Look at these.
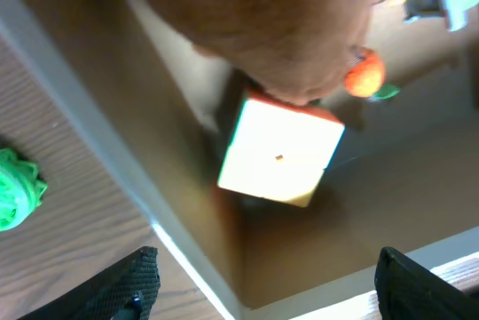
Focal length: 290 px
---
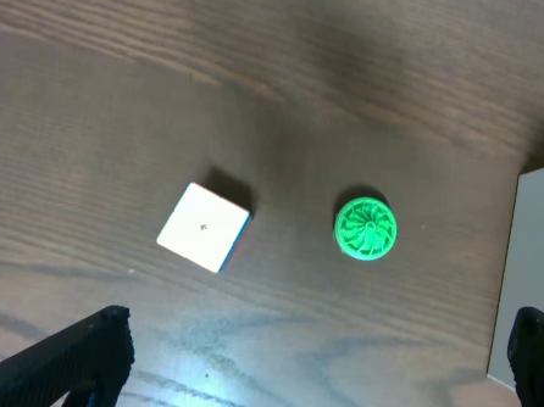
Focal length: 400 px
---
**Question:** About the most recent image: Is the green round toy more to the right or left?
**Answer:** Right.

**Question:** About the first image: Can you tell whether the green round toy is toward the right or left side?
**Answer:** Left.

